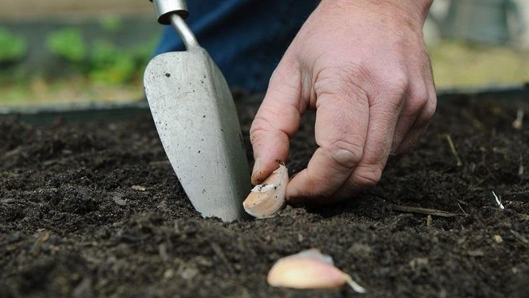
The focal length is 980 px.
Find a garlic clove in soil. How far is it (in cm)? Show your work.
Pixel: (309, 272)
Endpoints: (270, 269), (366, 291)
Apparent span = √((366 - 270)² + (291 - 269)²) = 98 px
Physical span ≈ 3.9 cm
Distance = focal length · physical span / apparent span = 980 · 3.9 / 98 = 39.0 cm
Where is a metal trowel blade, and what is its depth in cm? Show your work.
Pixel: (199, 130)
Endpoints: (172, 52), (229, 220)
Apparent span = √((229 - 172)² + (220 - 52)²) = 177 px
Physical span ≈ 8.8 cm
Distance = focal length · physical span / apparent span = 980 · 8.8 / 177 = 48.7 cm
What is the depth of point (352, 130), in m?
0.446
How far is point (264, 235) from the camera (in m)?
0.422
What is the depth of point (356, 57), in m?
0.461
